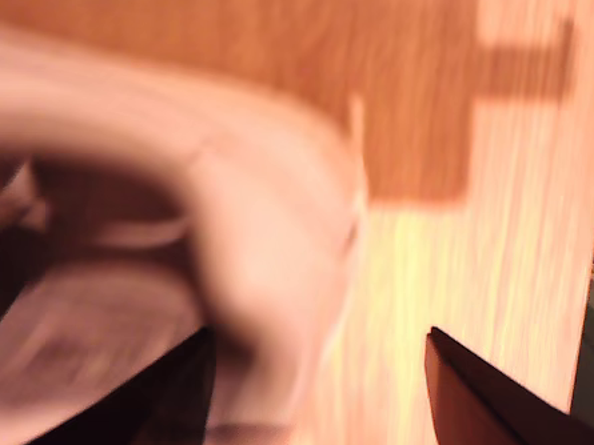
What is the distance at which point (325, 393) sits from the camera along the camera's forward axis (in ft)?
0.70

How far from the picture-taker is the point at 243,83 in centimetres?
19.0

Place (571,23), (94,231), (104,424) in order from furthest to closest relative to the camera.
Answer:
(94,231), (571,23), (104,424)

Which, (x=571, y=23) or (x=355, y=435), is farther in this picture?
(x=355, y=435)

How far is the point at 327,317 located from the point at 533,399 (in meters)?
0.11

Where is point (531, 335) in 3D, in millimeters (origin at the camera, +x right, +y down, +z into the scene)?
(79, 38, 203)

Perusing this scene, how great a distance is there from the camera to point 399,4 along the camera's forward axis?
18.0cm

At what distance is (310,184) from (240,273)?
0.04 metres

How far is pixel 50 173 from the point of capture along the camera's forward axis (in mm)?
201

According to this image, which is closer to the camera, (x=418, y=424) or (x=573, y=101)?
(x=573, y=101)

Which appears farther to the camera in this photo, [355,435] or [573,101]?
[355,435]

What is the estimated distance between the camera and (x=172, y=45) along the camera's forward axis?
0.619ft

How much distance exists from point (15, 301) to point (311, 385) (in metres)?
0.10

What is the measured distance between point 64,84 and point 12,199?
4.2 cm

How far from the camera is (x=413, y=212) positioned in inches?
7.71

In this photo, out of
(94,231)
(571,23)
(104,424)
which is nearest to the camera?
(104,424)

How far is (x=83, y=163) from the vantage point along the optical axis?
7.86 inches

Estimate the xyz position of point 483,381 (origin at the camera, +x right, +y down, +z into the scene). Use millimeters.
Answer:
(32, 27, 103)

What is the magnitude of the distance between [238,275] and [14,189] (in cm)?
7.9

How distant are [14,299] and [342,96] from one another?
0.13 m

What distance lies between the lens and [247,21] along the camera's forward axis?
18.5 cm

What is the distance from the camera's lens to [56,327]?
209 millimetres

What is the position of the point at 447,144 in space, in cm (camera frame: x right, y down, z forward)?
(4.7, -2.5, 18.9)
